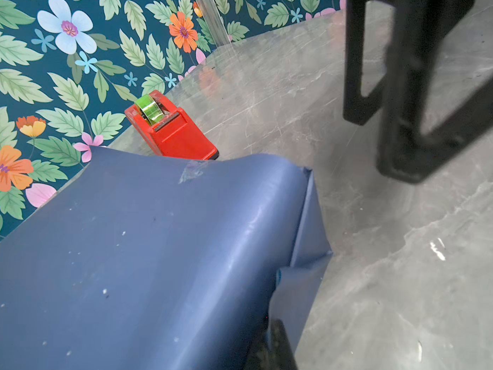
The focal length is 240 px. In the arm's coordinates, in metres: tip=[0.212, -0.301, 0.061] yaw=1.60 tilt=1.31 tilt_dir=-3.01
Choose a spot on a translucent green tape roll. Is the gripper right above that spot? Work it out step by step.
Translucent green tape roll: pixel (152, 112)
Spot straight below the gripper: (270, 335)
Error right in the picture ≈ -0.149 m
Error up in the picture ≈ 0.262 m
Picture right, in the arm's axes = (cos(yaw), sin(yaw)) = (cos(1.60), sin(1.60)) = (-0.029, 1.000)
Picture up, in the arm's axes = (-sin(yaw), cos(yaw)) = (-1.000, -0.029)
Move = error right * picture right + error up * picture up = -0.149 * (-0.029, 1.000) + 0.262 * (-1.000, -0.029) = (-0.258, -0.157) m
Goal = tip + move = (0.212, -0.301) + (-0.258, -0.157) = (-0.046, -0.458) m
Distance to move = sqrt((-0.258)^2 + (-0.157)^2) = 0.302 m
Lined up (within 0.02 m)? 0.302 >= 0.02, so no
